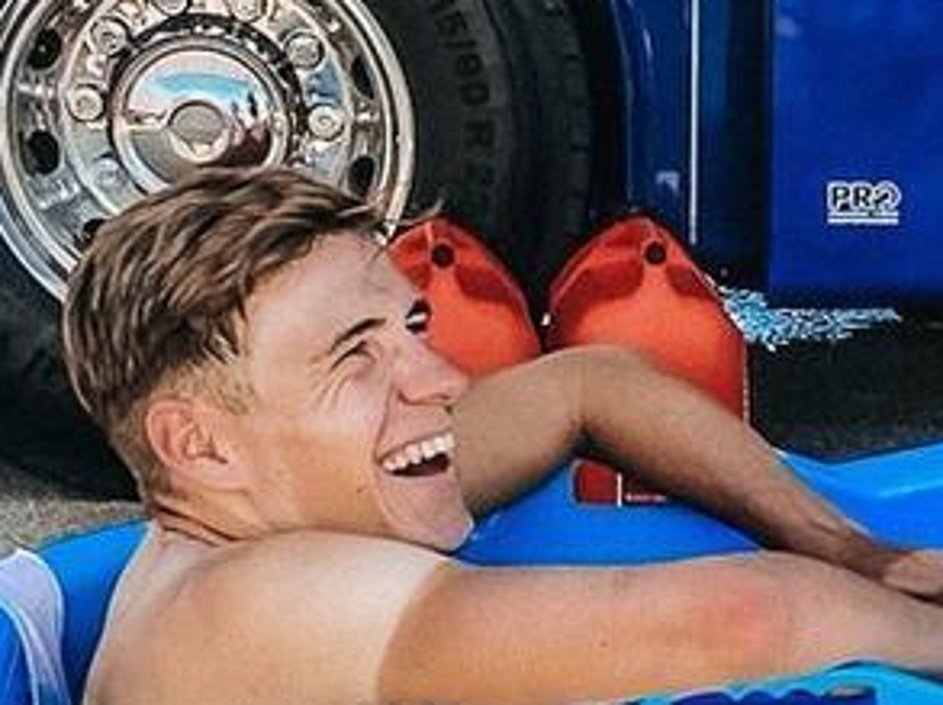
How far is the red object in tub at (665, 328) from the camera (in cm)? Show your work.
Endpoints: (640, 215), (640, 505)
Actual size: about 30.8 cm
Apparent size = 505 - 215 = 290 px
Focal length: about 2920 px
Distance = focal length * actual size / apparent size = 2920 * 30.8 / 290 = 310.1 cm
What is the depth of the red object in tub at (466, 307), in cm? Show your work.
Endpoints: (428, 217), (504, 370)
Actual size: about 18.0 cm
Apparent size = sqrt((504 - 428)^2 + (370 - 217)^2) = 171 px
Distance = focal length * actual size / apparent size = 2920 * 18.0 / 171 = 307.4 cm
